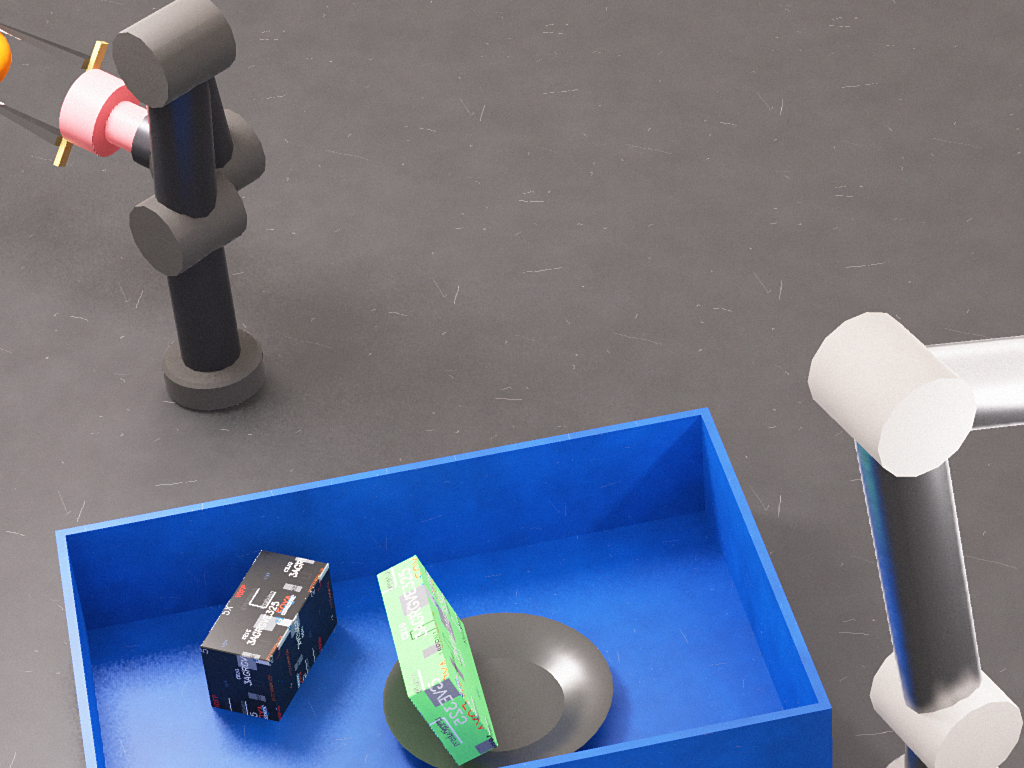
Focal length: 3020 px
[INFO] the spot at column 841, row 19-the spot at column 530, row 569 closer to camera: The spot at column 530, row 569.
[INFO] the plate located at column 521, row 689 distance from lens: 8.7 ft.
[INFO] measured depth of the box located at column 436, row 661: 8.3 ft.
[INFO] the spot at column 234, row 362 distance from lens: 9.8 ft.
